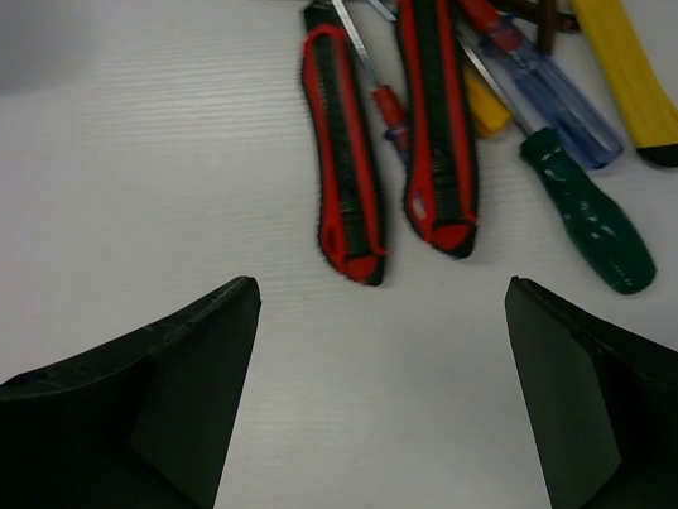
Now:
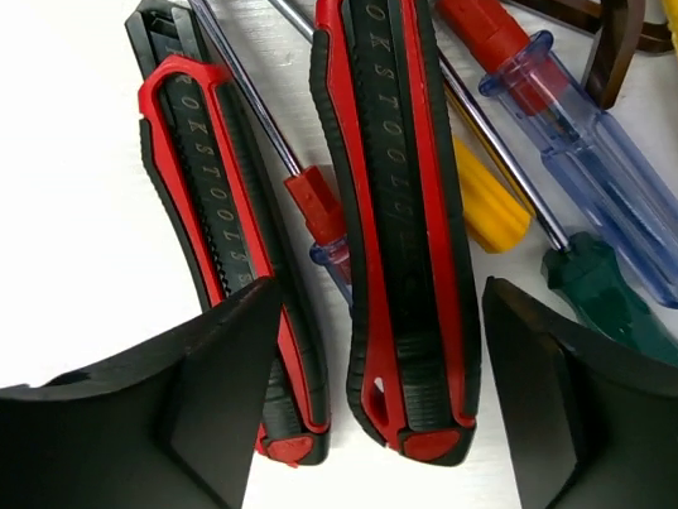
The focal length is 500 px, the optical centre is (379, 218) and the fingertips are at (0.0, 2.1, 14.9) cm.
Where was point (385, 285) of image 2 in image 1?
[427, 135]
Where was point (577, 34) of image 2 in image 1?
[528, 22]
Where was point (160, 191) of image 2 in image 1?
[305, 97]
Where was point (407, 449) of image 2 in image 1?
[437, 238]
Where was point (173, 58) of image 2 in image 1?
[323, 25]
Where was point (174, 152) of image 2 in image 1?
[316, 75]
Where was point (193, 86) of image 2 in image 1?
[330, 42]
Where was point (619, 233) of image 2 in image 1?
[561, 124]
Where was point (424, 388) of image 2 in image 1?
[447, 192]
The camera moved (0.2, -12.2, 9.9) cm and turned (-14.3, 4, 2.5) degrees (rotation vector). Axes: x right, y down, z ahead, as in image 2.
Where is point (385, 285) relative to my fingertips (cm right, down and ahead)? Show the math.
Match in image 1: (427, 135)
Lens distortion: small
Without the rotation = (427, 135) rotated by (14.3, -4, -2.5) degrees = (387, -3)
Parallax in y = -3 - 285 = -288 px
Pixels from centre = -3 - 218 = -221 px
Depth = (focal length * move down - pixels from centre * move ahead) / parallax = (500 * (-12.2) - (-221) * 9.9) / (-288) = (-6100 - (-2187.9)) / (-288) = -3912.1 / (-288) = 13.6 cm
Right of the camera = (x - centre x) * depth / focal length = (385 - 379) * 13.6 / 500 = 0.2 cm
Down from the camera = (y - centre y) * depth / focal length = (285 - 218) * 13.6 / 500 = 1.8 cm
From the fingertips = (right, down, depth) - fingertips = (0.2, 1.8, 13.6) - (0.0, 2.1, 14.9) = (0.2, -0.3, -1.3) cm
Would the fingertips close on that exact spot? maybe
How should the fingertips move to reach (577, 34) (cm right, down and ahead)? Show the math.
Match in image 1: (528, 22)
Lens distortion: small
Without the rotation = (528, 22) rotated by (14.3, -4, -2.5) degrees = (497, -142)
Parallax in y = -142 - 34 = -176 px
Pixels from centre = -142 - 218 = -360 px
Depth = (focal length * move down - pixels from centre * move ahead) / parallax = (500 * (-12.2) - (-360) * 9.9) / (-176) = (-6100 - (-3564)) / (-176) = -2536 / (-176) = 14.4 cm
Right of the camera = (x - centre x) * depth / focal length = (577 - 379) * 14.4 / 500 = 5.7 cm
Down from the camera = (y - centre y) * depth / focal length = (34 - 218) * 14.4 / 500 = -5.3 cm
From the fingertips = (right, down, depth) - fingertips = (5.7, -5.3, 14.4) - (0.0, 2.1, 14.9) = (5.7, -7.4, -0.5) cm
Would the fingertips close on that exact spot? no
